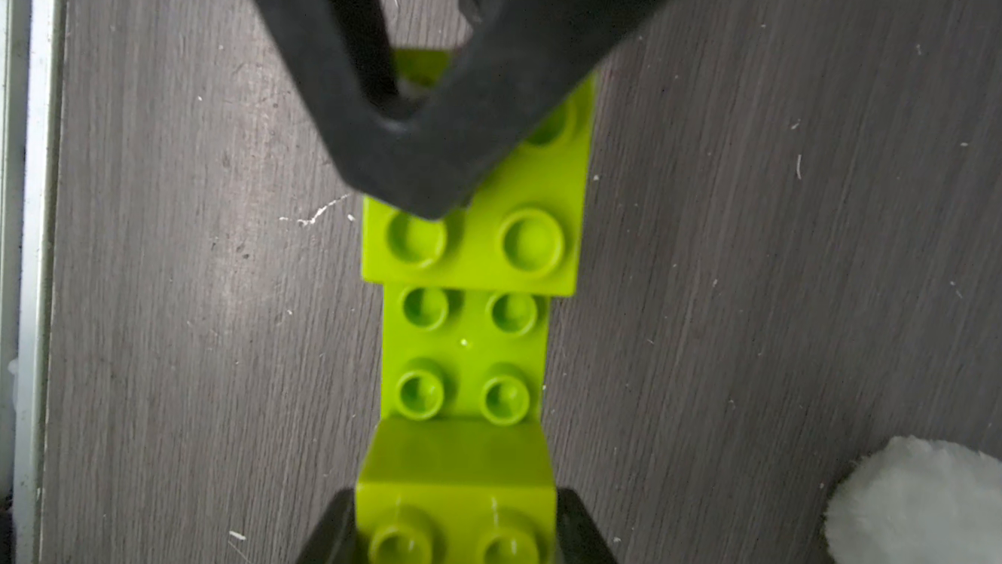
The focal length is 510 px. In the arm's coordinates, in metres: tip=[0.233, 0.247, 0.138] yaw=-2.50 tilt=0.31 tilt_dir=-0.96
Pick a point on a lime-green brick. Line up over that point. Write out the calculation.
Lime-green brick: at (463, 341)
Spot straight below the gripper: (466, 298)
Error right in the image ≈ -0.001 m
Error up in the image ≈ 0.029 m (measured parallel to the ground, though from here the point appears below the landing spot)
Image right, in the arm's axes = (cos(yaw), sin(yaw)) = (cos(-2.50), sin(-2.50)) = (-0.801, -0.598)
Image up, in the arm's axes = (-sin(yaw), cos(yaw)) = (0.598, -0.801)
Move = error right · image right + error up · image up = -0.001 · (-0.801, -0.598) + 0.029 · (0.598, -0.801) = (0.018, -0.023) m
Target = tip + move = (0.233, 0.247) + (0.018, -0.023) = (0.251, 0.224) m
Distance to move = √(0.018² + (-0.023)²) = 0.029 m
Lined up before moving (within 0.02 m)? 0.029 ≥ 0.02, so no
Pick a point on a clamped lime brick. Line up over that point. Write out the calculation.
Clamped lime brick: at (453, 489)
Spot straight below the gripper: (466, 298)
Error right in the image ≈ -0.002 m
Error up in the image ≈ 0.014 m (measured parallel to the ground, though from here the point appears below the landing spot)
Image right, in the arm's axes = (cos(yaw), sin(yaw)) = (cos(-2.50), sin(-2.50)) = (-0.801, -0.598)
Image up, in the arm's axes = (-sin(yaw), cos(yaw)) = (0.598, -0.801)
Move = error right · image right + error up · image up = -0.002 · (-0.801, -0.598) + 0.014 · (0.598, -0.801) = (0.010, -0.010) m
Target = tip + move = (0.233, 0.247) + (0.010, -0.010) = (0.243, 0.237) m
Distance to move = √(0.010² + (-0.010)²) = 0.014 m
Lined up before moving (within 0.02 m)? 0.014 < 0.02, so yes
